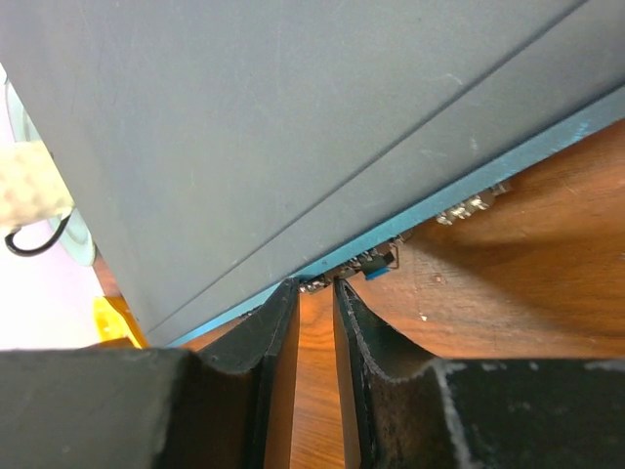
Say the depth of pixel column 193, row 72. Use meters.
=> approximately 0.143 m
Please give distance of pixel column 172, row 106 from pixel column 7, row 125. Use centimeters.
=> approximately 50.0 cm
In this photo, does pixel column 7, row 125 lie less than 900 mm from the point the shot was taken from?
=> yes
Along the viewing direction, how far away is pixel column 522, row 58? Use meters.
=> approximately 0.073 m
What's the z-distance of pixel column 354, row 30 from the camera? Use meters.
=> approximately 0.094 m
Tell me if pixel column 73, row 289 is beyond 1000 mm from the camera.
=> no
